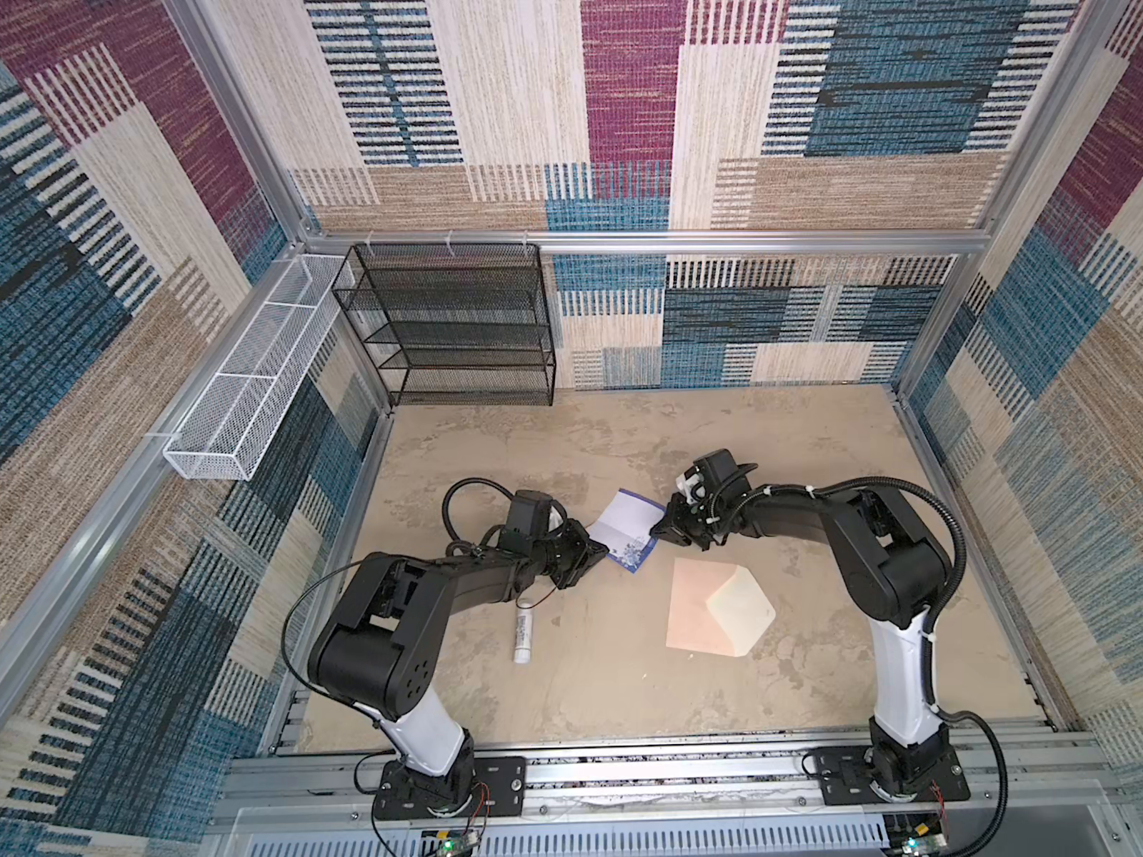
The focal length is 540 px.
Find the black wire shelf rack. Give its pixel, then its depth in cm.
(446, 322), 111.6 cm
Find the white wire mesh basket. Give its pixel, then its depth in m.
(286, 331), 0.849 m
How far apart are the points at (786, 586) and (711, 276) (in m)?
0.59
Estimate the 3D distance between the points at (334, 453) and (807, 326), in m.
0.99
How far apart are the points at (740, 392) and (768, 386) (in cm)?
8.0
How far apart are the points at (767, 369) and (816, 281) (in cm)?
23.3
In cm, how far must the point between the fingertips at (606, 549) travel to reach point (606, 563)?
2.4
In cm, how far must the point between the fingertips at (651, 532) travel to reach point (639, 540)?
2.6
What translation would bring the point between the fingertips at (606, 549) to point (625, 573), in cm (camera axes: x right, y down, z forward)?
3.2, 3.9, -1.2
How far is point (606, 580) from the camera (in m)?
0.95
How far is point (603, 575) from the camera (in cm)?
95.0
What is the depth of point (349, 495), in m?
1.12
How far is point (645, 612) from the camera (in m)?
0.91
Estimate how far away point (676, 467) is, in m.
1.09
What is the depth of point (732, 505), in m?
0.80
